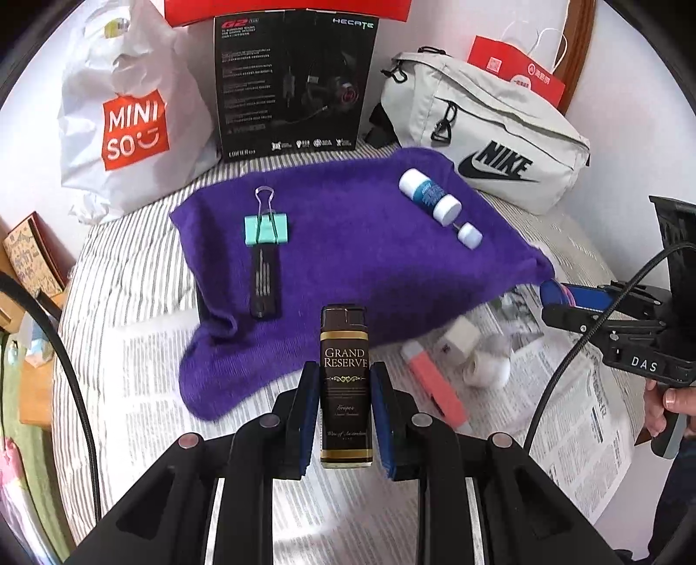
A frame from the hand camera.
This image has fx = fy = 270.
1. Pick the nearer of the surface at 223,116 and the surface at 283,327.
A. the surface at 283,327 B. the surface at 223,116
A
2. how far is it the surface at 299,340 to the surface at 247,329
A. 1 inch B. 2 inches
B
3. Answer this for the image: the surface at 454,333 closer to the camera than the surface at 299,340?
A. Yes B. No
B
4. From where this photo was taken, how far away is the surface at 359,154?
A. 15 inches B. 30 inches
A
